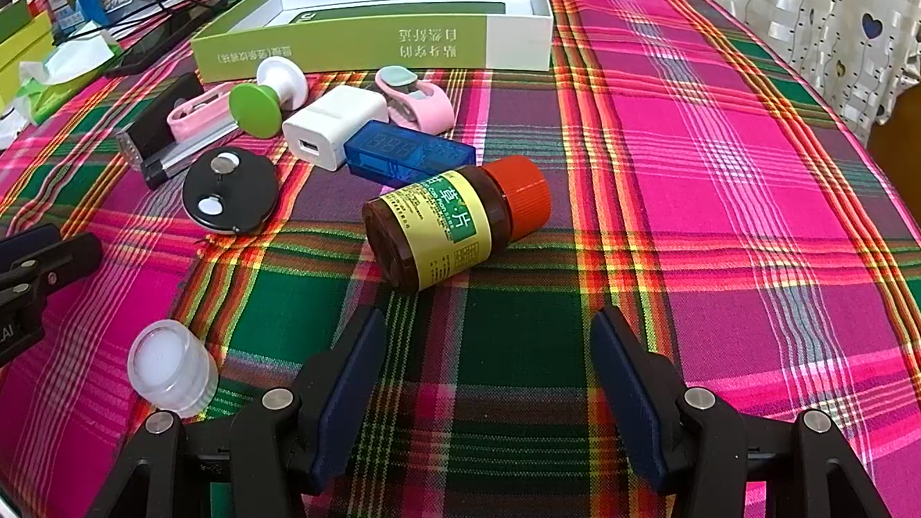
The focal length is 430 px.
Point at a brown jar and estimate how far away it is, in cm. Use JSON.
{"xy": [427, 231], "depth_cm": 11.6}
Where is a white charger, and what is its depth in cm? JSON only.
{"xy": [315, 134], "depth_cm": 16.8}
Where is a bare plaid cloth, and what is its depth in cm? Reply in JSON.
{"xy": [489, 510], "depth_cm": 8.6}
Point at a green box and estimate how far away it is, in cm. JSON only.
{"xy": [424, 35], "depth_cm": 22.8}
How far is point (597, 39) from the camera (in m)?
0.281
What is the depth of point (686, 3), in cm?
38.7
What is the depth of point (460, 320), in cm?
12.8
